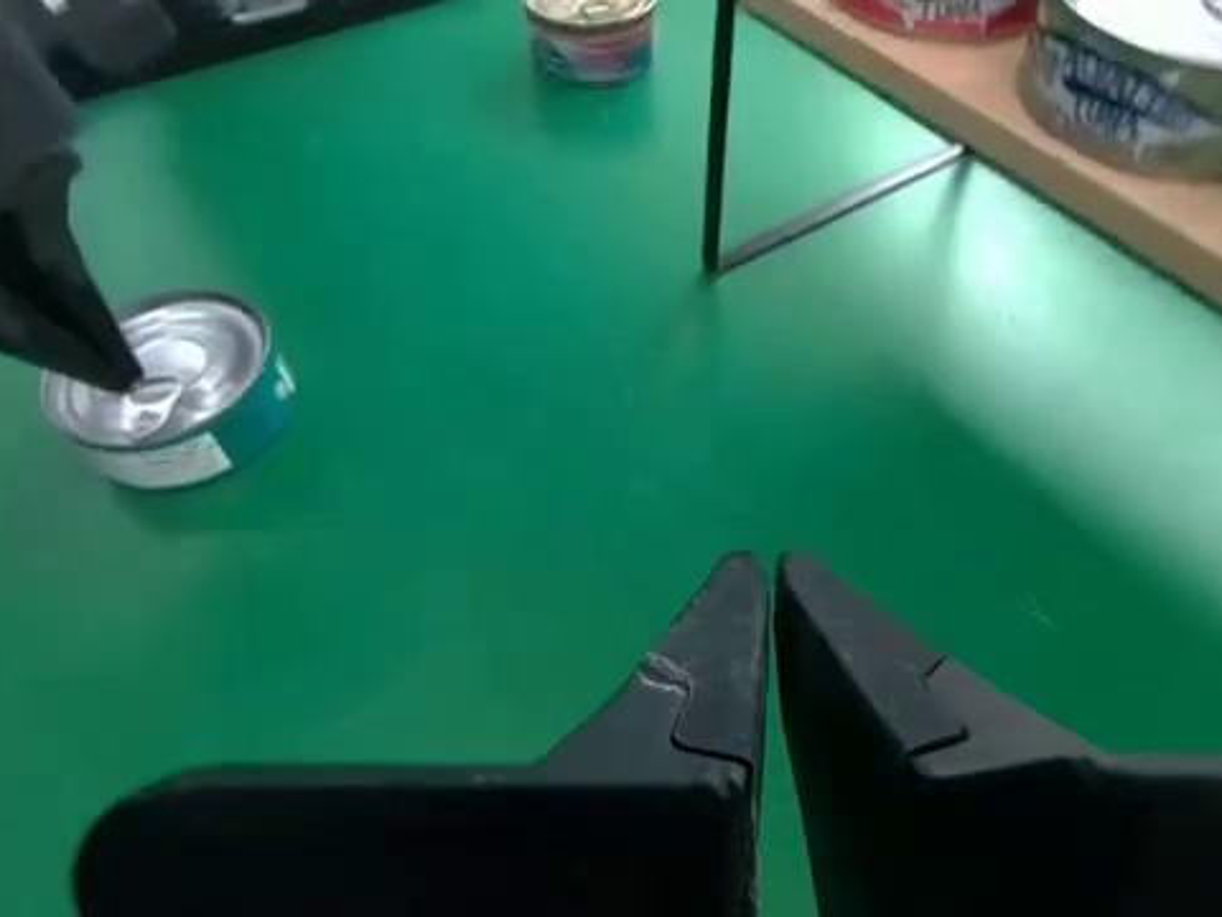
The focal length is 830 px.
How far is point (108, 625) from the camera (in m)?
0.295
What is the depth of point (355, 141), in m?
0.484
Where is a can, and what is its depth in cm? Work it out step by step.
Location: (169, 434)
Endpoints: (89, 462), (268, 325)
Apparent size = √((268 - 89)² + (462 - 325)²) = 225 px
Actual size ≈ 8.3 cm
Depth = focal length × actual size / apparent size = 830 × 8.3 / 225 = 30.6 cm
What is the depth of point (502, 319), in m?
0.396
